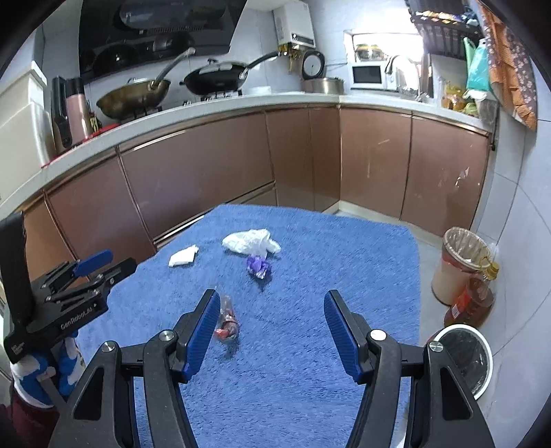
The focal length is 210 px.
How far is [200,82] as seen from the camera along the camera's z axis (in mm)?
732

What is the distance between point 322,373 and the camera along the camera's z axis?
231 millimetres

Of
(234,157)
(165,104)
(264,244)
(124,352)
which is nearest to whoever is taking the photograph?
(124,352)

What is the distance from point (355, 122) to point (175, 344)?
130.0cm

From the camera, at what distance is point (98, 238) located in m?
0.477

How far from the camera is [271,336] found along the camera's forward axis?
0.946 ft

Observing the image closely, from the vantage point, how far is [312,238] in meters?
0.466

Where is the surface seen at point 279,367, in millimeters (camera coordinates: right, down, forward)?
(10, 169, 246)

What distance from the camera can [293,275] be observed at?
1.263 feet

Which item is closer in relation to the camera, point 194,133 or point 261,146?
point 194,133

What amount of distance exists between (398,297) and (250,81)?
150.5 centimetres

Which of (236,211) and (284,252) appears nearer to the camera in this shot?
(284,252)

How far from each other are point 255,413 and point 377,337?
0.715 ft

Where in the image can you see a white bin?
(463, 358)

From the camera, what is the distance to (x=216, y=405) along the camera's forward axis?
0.202 m

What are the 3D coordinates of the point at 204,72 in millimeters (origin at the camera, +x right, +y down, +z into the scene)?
(-302, -746, 687)

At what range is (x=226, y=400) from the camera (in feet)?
0.683

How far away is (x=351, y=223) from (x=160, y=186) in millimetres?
557
